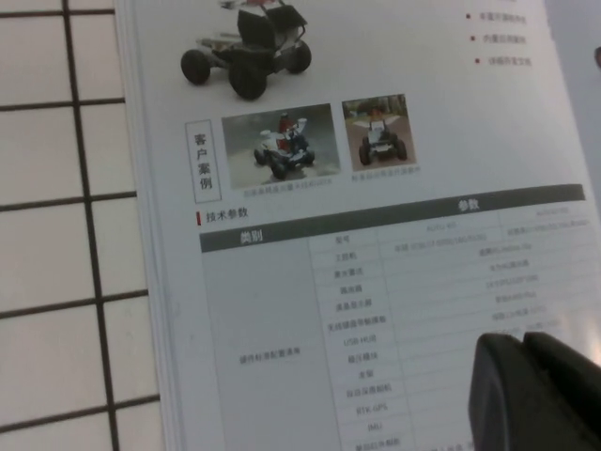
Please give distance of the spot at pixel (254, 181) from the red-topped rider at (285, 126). About 0.031 m.
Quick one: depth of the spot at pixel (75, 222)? About 0.245 m.
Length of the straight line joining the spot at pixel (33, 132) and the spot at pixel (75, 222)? About 0.044 m.
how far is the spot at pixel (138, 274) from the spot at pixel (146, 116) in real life About 0.073 m.
